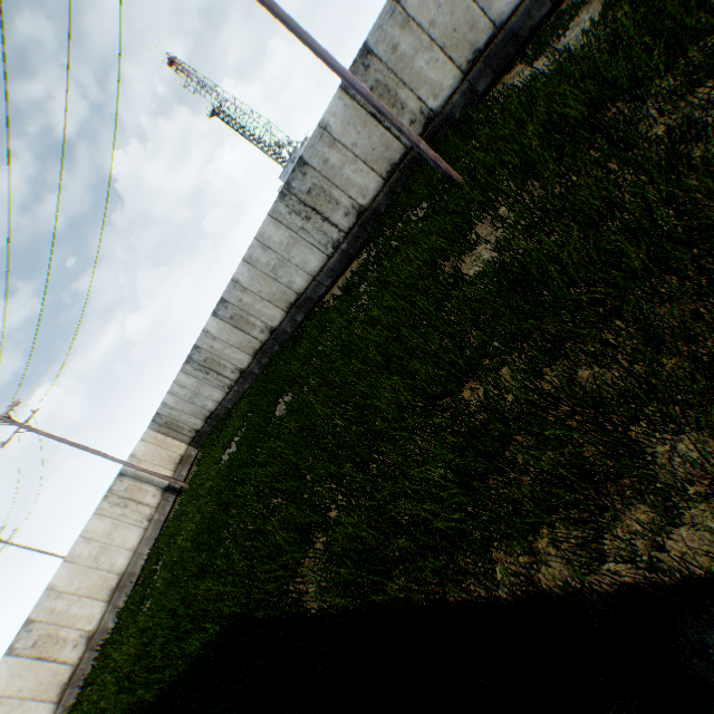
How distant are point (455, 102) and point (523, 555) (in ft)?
41.1

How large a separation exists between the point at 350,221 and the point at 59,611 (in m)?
22.4

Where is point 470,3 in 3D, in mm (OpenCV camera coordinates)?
(3053, -9520, 9625)

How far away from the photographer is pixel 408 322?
6883mm

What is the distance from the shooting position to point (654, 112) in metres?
4.64

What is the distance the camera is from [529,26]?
9.80m

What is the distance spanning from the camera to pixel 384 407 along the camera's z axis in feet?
20.5

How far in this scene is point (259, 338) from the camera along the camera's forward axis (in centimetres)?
1808

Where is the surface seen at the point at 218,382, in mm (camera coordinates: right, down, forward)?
(-7976, 1441, 20500)

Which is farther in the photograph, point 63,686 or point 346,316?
point 63,686

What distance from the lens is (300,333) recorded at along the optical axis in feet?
48.4

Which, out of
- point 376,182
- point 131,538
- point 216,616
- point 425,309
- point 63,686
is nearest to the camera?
point 425,309

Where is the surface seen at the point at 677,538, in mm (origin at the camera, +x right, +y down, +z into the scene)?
(2174, 1229, 2420)

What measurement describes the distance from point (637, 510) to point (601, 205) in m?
3.50

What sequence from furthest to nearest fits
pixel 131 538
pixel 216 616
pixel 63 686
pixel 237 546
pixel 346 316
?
pixel 131 538, pixel 63 686, pixel 346 316, pixel 237 546, pixel 216 616

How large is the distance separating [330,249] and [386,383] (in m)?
9.61

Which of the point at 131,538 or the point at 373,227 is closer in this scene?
the point at 373,227

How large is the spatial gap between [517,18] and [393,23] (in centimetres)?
335

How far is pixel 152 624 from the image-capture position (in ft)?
36.3

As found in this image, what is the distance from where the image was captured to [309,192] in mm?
13180

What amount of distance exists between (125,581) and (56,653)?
3.42m

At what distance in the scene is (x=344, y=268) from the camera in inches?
623

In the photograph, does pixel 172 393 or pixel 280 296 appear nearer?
pixel 280 296
